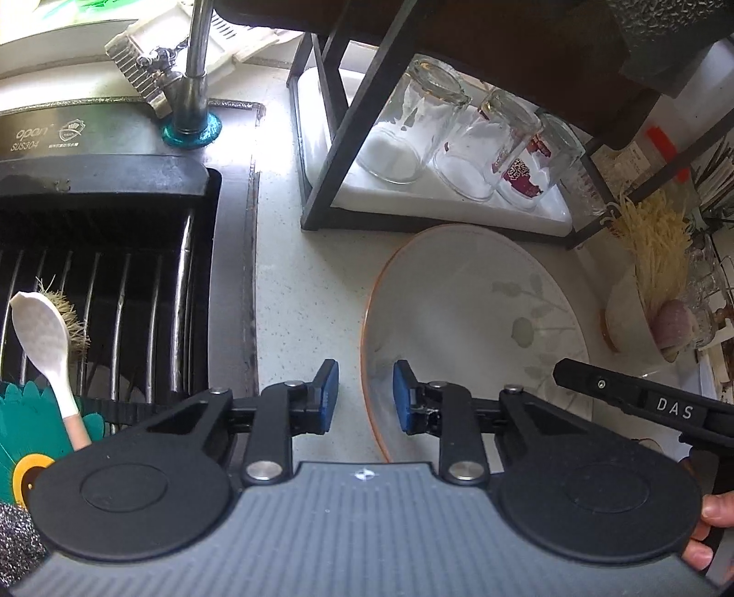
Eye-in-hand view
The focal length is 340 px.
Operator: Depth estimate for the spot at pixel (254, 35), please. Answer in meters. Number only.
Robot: 0.211
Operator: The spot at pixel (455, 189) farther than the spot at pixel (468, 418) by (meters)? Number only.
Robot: 0.184
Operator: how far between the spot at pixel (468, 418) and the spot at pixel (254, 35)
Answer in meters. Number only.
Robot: 0.293
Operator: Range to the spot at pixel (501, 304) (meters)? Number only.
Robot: 0.236
